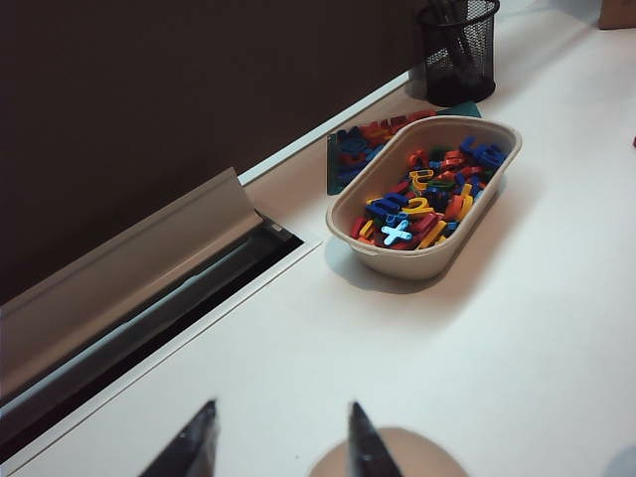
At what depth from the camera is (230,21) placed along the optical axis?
42.3cm

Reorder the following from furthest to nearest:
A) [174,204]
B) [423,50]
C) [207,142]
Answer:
[423,50], [207,142], [174,204]

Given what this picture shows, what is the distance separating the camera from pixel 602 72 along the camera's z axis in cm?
52.3

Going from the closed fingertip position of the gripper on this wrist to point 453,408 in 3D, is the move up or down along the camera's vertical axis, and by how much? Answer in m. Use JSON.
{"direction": "down", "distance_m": 0.066}

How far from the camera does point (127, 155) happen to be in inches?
16.39

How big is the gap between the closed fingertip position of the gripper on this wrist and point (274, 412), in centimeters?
22.6

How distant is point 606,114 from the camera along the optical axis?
1.512 ft

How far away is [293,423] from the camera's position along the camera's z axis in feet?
0.97

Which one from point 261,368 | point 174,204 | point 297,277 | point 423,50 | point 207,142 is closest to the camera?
point 261,368

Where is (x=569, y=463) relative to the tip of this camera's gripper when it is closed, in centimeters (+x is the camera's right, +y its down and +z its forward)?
(14.0, 8.2, 14.8)

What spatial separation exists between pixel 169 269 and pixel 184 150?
0.391ft

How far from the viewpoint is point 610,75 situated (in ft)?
1.69

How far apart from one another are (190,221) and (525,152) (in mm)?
336

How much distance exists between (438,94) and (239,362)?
39.4 cm

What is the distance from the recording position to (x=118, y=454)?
31.0cm

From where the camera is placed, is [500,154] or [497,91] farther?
[497,91]

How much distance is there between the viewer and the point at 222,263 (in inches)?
17.08

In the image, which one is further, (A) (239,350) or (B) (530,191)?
(B) (530,191)

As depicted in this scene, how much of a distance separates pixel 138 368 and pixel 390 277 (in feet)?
0.70

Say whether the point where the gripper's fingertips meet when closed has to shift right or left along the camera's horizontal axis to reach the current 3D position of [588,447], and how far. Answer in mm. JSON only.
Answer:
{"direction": "right", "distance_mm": 152}

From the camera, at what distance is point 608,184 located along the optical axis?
0.39 meters

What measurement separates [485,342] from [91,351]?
0.32m

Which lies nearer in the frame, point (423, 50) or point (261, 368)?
point (261, 368)

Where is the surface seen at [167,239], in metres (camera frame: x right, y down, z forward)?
(-0.153, 0.000, 0.435)

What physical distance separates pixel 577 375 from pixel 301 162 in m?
0.36

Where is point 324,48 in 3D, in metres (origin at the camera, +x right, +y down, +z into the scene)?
(-0.002, -0.213, 0.503)

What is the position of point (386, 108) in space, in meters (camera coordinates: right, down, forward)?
(0.077, -0.169, 0.584)
